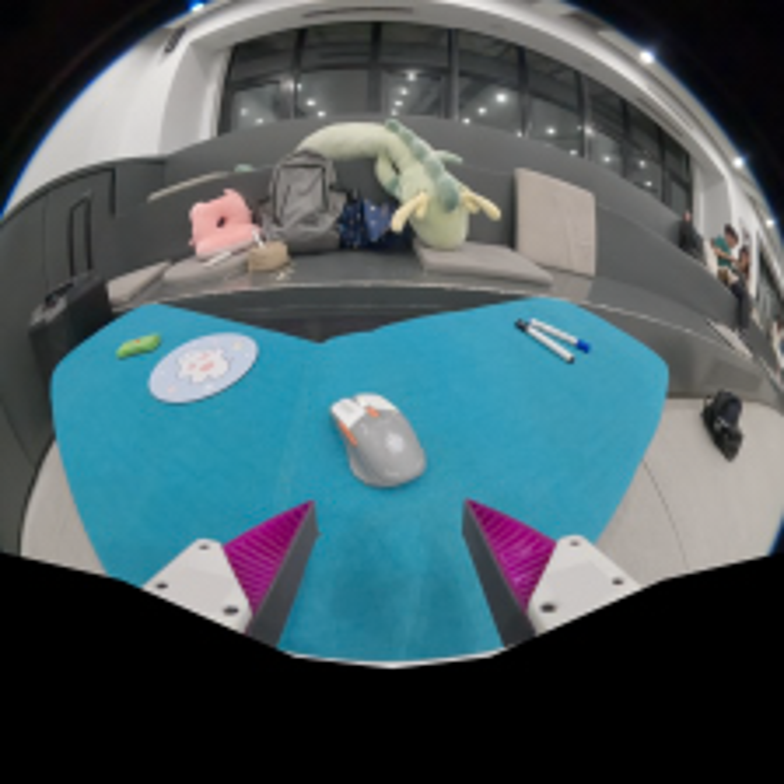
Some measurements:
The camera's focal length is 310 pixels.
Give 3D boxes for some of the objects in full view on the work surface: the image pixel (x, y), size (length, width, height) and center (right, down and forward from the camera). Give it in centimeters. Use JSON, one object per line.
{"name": "gray computer mouse", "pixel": [383, 446], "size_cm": [11.0, 6.0, 4.0], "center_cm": [-1.8, 4.7, 29.5]}

